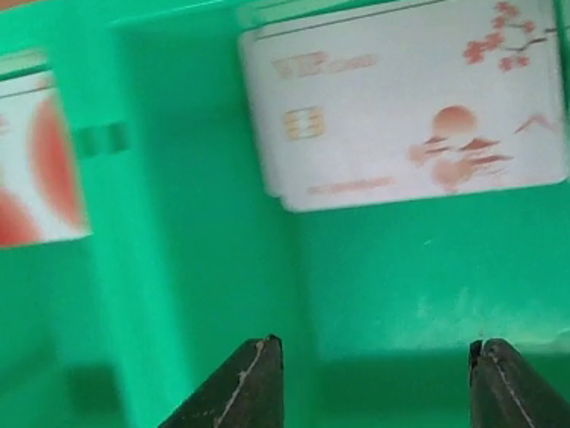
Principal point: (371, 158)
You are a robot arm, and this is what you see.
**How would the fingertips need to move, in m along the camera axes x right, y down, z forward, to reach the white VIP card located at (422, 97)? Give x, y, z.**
(0.014, -0.051, 0.077)

